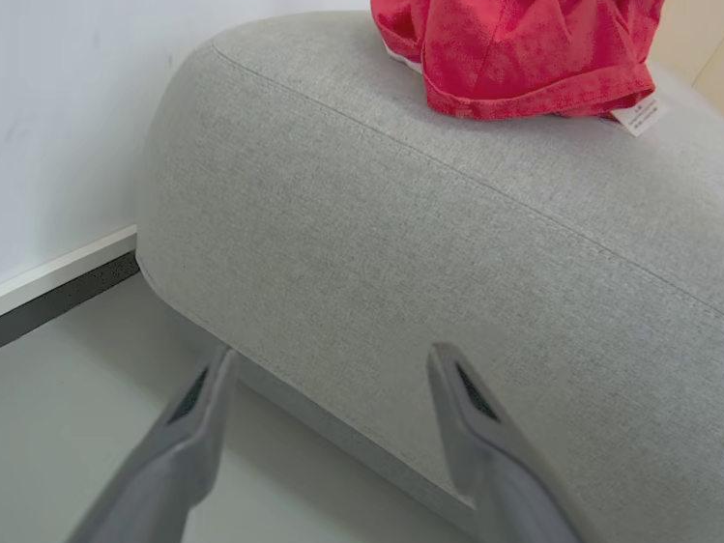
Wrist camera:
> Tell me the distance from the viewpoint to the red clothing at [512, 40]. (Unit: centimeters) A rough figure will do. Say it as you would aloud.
Thirty centimetres
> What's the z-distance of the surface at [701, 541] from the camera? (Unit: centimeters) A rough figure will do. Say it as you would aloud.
Thirty centimetres
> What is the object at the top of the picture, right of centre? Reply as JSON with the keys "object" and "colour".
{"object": "piece of fabric, probably a garment", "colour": "red"}
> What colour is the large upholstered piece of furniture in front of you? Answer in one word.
Grey
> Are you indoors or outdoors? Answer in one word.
Indoors
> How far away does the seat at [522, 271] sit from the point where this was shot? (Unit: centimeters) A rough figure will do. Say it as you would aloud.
Twenty-nine centimetres
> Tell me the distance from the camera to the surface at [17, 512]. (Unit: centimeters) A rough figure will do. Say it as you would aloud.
Thirty-three centimetres
